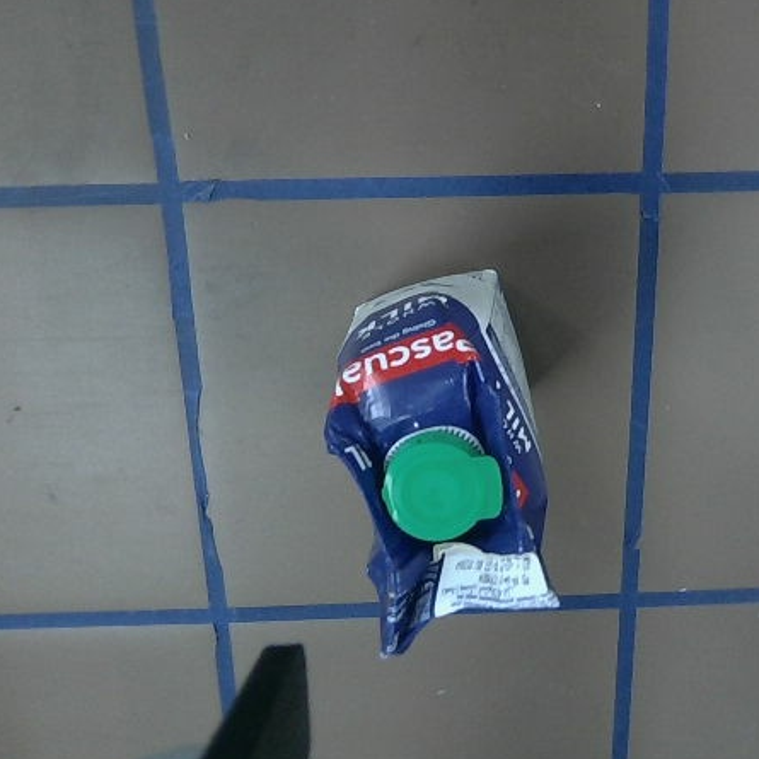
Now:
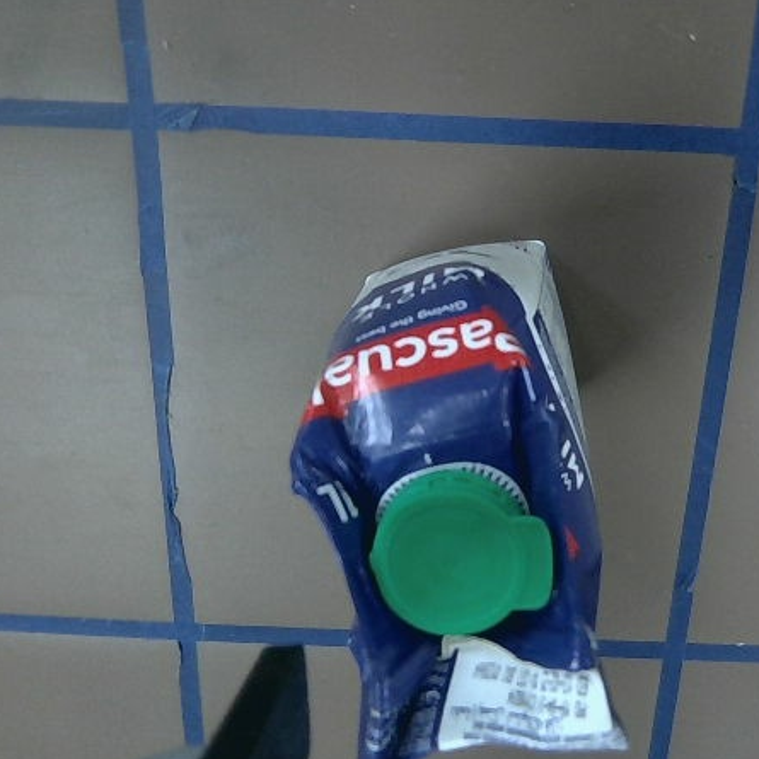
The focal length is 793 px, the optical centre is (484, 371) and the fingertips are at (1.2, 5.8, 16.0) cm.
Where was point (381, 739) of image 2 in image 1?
[396, 613]
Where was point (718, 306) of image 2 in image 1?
[638, 312]
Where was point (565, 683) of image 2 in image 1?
[515, 563]
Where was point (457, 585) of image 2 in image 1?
[441, 507]
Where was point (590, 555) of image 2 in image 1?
[538, 498]
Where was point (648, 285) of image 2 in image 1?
[580, 299]
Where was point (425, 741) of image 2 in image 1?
[426, 613]
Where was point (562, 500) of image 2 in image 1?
[509, 451]
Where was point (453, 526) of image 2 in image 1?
[436, 467]
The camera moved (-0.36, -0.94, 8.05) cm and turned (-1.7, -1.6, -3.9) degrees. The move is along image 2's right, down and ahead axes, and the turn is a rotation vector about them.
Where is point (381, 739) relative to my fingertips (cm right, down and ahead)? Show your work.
In image 1: (396, 613)
Lens distortion: small
Without the rotation = (396, 613) rotated by (1.7, 1.6, 3.9) degrees = (404, 581)
Parallax in y = 581 - 739 = -158 px
Pixels from centre = 581 - 371 = 210 px
Depth = (focal length × move down - pixels from centre × move ahead) / parallax = (793 × (-0.94) - 210 × 8.05) / (-158) = (-745.42 - 1690.5) / (-158) = -2435.92 / (-158) = 15.4 cm
Right of the camera = (x - centre x) × depth / focal length = (381 - 484) × 15.4 / 793 = -2.0 cm
Down from the camera = (y - centre y) × depth / focal length = (739 - 371) × 15.4 / 793 = 7.1 cm
Offset = (right, down, depth) - fingertips = (-2.0, 7.1, 15.4) - (1.2, 5.8, 16.0) = (-3.2, 1.3, -0.6) cm
Would the fingertips close on that exact spot? maybe
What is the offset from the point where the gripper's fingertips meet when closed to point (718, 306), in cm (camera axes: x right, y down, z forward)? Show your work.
In image 1: (638, 312)
Lens distortion: small
Without the rotation = (638, 312) rotated by (1.7, 1.6, 3.9) degrees = (666, 299)
Parallax in x = 666 - 718 = -52 px
Pixels from centre = 666 - 484 = 182 px
Depth = (focal length × move right - pixels from centre × move ahead) / parallax = (793 × (-0.36) - 182 × 8.05) / (-52) = (-285.48 - 1465.1) / (-52) = -1750.58 / (-52) = 33.7 cm
Right of the camera = (x - centre x) × depth / focal length = (718 - 484) × 33.7 / 793 = 9.9 cm
Down from the camera = (y - centre y) × depth / focal length = (306 - 371) × 33.7 / 793 = -2.8 cm
Offset = (right, down, depth) - fingertips = (9.9, -2.8, 33.7) - (1.2, 5.8, 16.0) = (8.7, -8.6, 17.7) cm
Would the fingertips close on that exact spot? no
